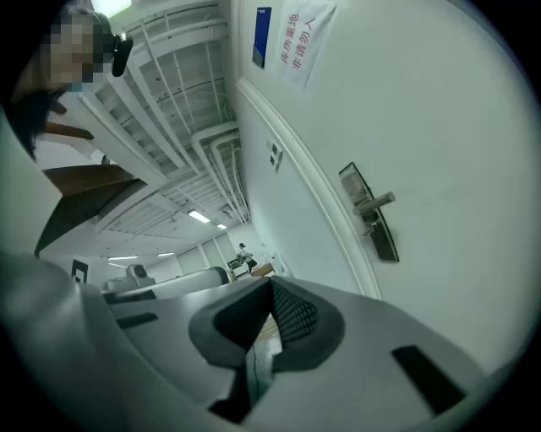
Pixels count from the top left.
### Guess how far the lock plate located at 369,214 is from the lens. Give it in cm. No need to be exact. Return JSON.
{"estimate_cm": 31}

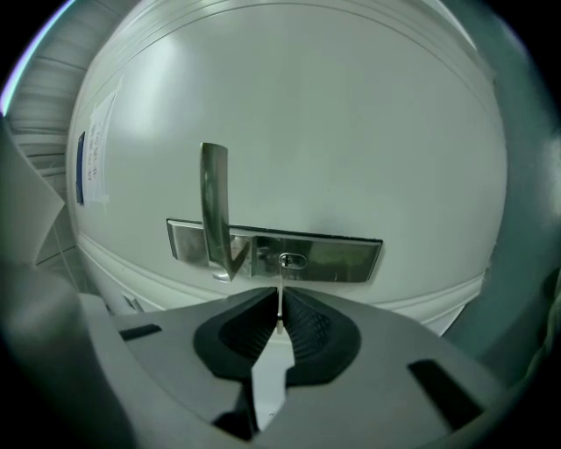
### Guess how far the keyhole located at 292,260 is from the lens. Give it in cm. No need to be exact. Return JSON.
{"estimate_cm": 17}

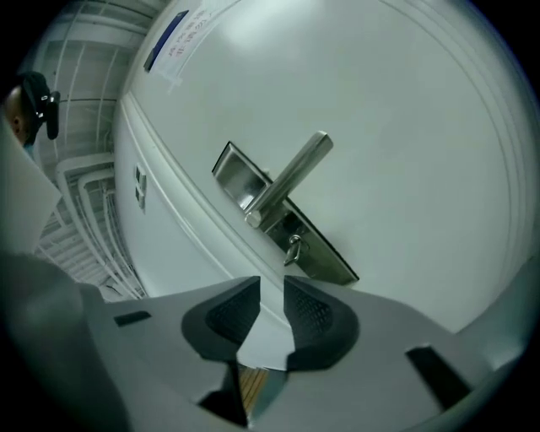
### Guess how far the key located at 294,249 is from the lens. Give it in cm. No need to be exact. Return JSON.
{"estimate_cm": 20}

